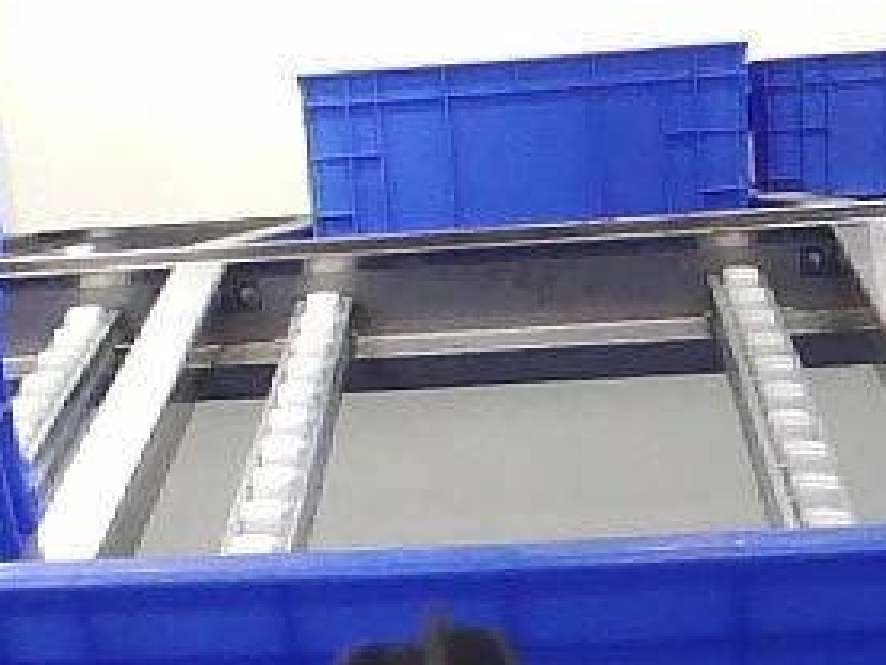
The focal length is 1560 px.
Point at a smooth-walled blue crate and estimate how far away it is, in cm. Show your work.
Position in the image: (599, 135)
Opposite edges: (307, 157), (744, 124)
Apparent size = √((744 - 307)² + (157 - 124)²) = 438 px
Real size ≈ 39.3 cm
Distance from the camera = focal length · real size / apparent size = 1560 · 39.3 / 438 = 140.0 cm
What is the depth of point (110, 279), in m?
1.123
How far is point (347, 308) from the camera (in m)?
1.094
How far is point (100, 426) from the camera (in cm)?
90.5
